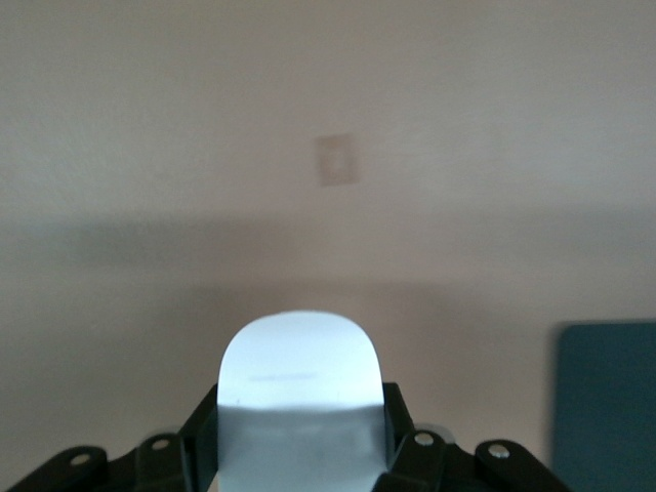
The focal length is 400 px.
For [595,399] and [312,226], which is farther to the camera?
[595,399]

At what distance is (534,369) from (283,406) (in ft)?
0.62

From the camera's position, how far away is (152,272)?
0.24 m

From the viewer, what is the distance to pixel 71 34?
219mm

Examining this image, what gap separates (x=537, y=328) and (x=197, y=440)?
215 millimetres

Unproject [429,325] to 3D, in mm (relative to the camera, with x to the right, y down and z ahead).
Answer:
(62, 47, 247)

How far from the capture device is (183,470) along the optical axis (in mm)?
96

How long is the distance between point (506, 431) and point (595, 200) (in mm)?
157

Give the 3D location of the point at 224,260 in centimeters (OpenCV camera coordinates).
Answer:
(-6.4, 0.6, 23.8)

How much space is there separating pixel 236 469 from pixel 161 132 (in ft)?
0.60

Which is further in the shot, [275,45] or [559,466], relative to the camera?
[559,466]

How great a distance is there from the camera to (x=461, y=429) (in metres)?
0.26

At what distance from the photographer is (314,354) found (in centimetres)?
14.4

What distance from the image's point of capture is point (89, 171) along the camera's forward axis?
0.751 feet

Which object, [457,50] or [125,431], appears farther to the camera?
[125,431]

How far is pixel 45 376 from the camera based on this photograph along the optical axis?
0.24 metres

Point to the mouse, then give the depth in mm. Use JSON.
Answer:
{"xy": [298, 374], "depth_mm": 141}

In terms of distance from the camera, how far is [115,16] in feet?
0.71
